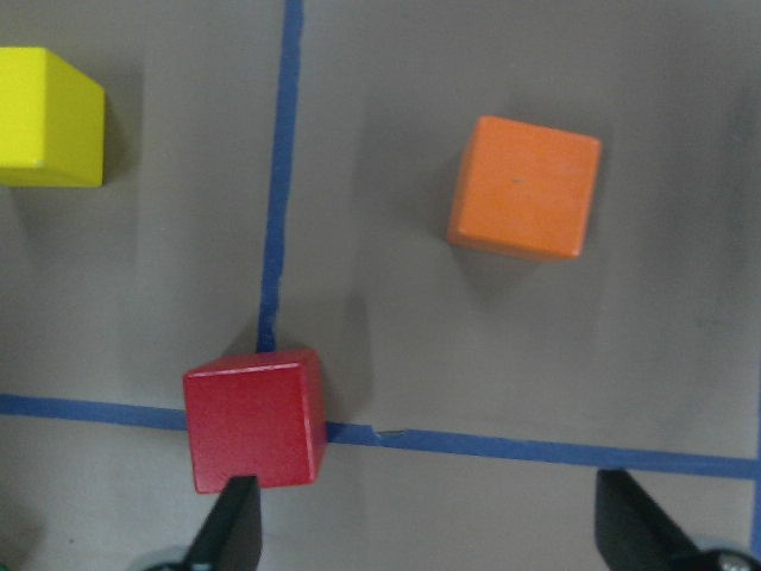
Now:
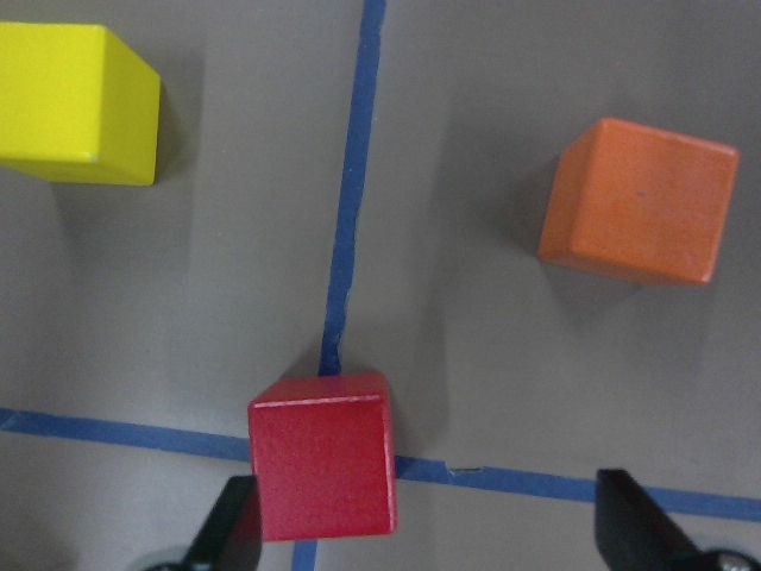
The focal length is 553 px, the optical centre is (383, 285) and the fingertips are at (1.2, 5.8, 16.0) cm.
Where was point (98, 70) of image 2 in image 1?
[40, 87]
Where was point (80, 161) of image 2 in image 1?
[29, 167]
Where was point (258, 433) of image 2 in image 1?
[193, 400]
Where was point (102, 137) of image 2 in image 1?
[48, 145]
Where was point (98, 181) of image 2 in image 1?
[51, 185]
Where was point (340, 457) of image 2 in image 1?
[265, 418]
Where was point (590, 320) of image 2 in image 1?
[496, 295]
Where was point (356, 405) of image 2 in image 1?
[277, 372]
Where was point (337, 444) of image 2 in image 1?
[262, 407]
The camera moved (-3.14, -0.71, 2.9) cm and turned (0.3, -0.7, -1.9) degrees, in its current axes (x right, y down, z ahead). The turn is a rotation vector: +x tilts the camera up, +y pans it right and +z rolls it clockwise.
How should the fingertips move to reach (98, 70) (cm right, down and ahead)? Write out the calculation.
Match in image 1: (40, 87)
Lens distortion: small
With the camera's turn undone = (40, 87) rotated by (-0.3, 0.7, 1.9) degrees = (57, 81)
Parallax in x = 57 − 98 = -41 px
Pixels from centre = 57 − 383 = -326 px
Depth = (focal length × move right − pixels from centre × move ahead) ÷ parallax = (553 × (-3.14) − (-326) × 2.9) ÷ (-41) = (-1736.42 − (-945.4)) ÷ (-41) = -791.02 ÷ (-41) = 19.3 cm
Right of the camera = (x − centre x) × depth ÷ focal length = (98 − 383) × 19.3 ÷ 553 = -9.9 cm
Down from the camera = (y − centre y) × depth ÷ focal length = (70 − 285) × 19.3 ÷ 553 = -7.5 cm
Offset = (right, down, depth) − fingertips = (-9.9, -7.5, 19.3) − (1.2, 5.8, 16.0) = (-11.1, -13.3, 3.3) cm
Would closing now pinch that exact spot? no
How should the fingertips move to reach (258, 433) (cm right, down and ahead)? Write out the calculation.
Match in image 1: (193, 400)
Lens distortion: small
With the camera's turn undone = (193, 400) rotated by (-0.3, 0.7, 1.9) degrees = (197, 396)
Parallax in x = 197 − 258 = -61 px
Pixels from centre = 197 − 383 = -186 px
Depth = (focal length × move right − pixels from centre × move ahead) ÷ parallax = (553 × (-3.14) − (-186) × 2.9) ÷ (-61) = (-1736.42 − (-539.4)) ÷ (-61) = -1197.02 ÷ (-61) = 19.6 cm
Right of the camera = (x − centre x) × depth ÷ focal length = (258 − 383) × 19.6 ÷ 553 = -4.4 cm
Down from the camera = (y − centre y) × depth ÷ focal length = (433 − 285) × 19.6 ÷ 553 = 5.2 cm
Offset = (right, down, depth) − fingertips = (-4.4, 5.2, 19.6) − (1.2, 5.8, 16.0) = (-5.6, -0.6, 3.6) cm
Would closing now pinch that exact spot? no
